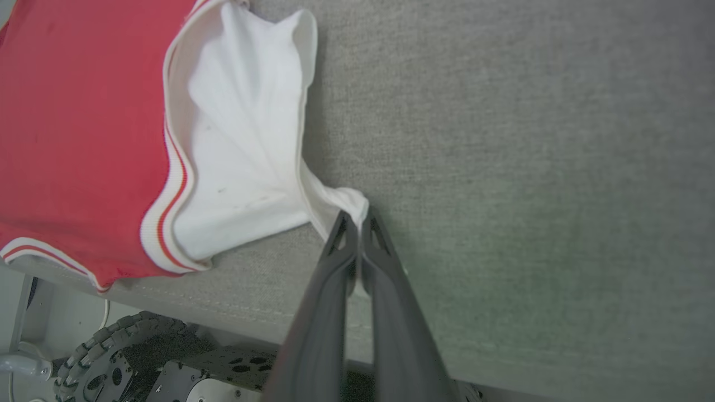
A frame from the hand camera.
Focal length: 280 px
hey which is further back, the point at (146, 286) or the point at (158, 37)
The point at (146, 286).
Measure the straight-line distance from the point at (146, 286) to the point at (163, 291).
About 19 millimeters.
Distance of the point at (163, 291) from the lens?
About 174 millimeters.
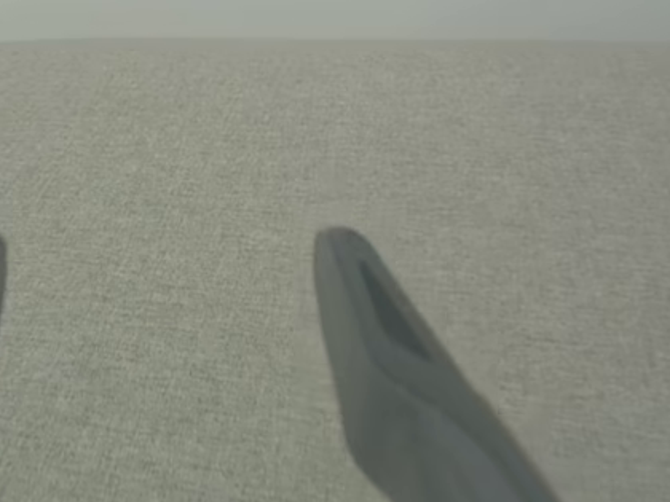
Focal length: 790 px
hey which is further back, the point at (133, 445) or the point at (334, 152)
The point at (334, 152).
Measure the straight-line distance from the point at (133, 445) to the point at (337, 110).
About 193 millimeters.
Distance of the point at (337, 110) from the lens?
About 352 millimeters.
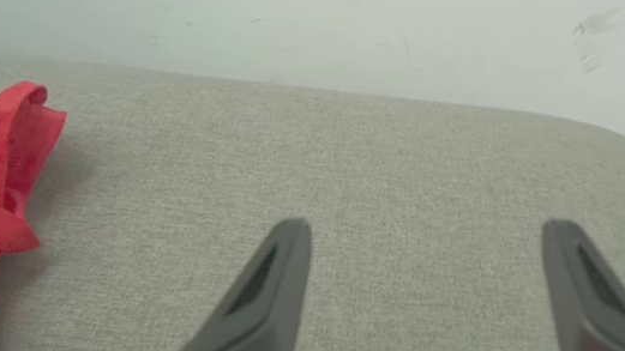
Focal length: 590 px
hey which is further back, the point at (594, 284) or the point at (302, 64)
The point at (302, 64).
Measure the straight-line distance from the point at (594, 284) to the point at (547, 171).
About 337 millimeters.
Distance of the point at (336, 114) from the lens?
About 448 millimeters.
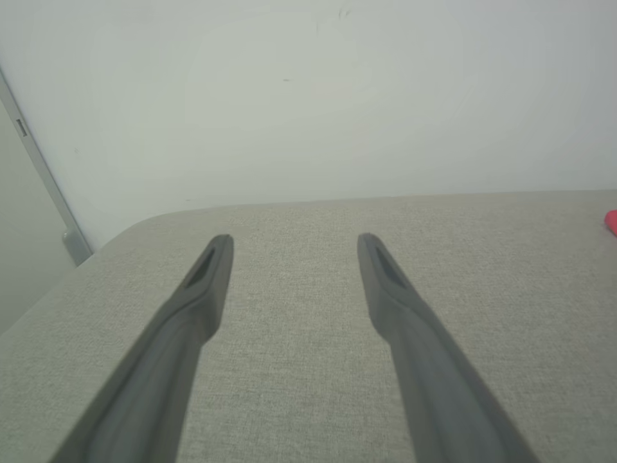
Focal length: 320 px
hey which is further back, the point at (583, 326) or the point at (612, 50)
The point at (612, 50).
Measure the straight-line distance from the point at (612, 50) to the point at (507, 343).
About 584 millimeters.
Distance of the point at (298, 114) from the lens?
About 604 millimeters.
